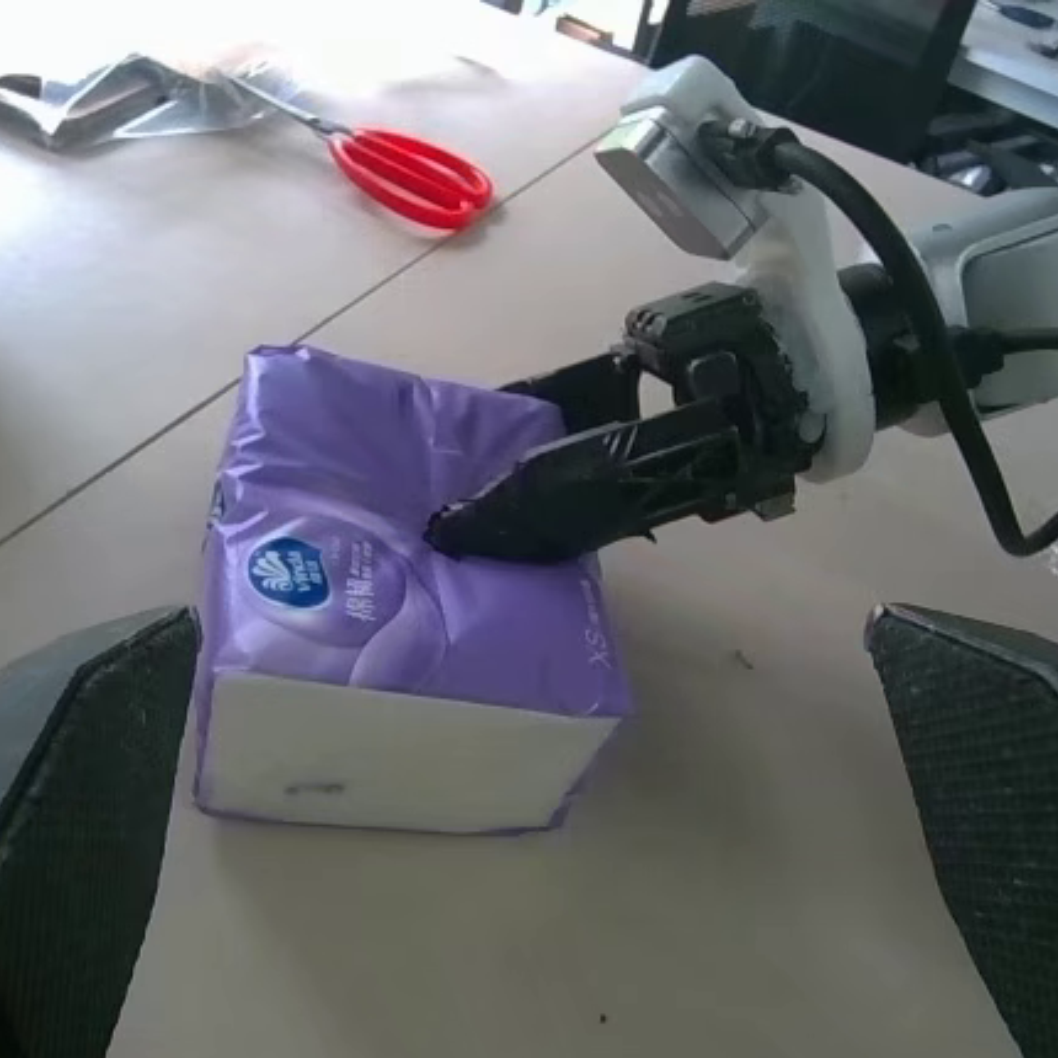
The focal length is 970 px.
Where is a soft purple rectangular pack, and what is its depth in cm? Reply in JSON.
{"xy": [387, 682], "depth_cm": 20.5}
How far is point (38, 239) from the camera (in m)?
0.416
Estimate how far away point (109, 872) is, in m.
0.075
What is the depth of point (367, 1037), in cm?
21.0
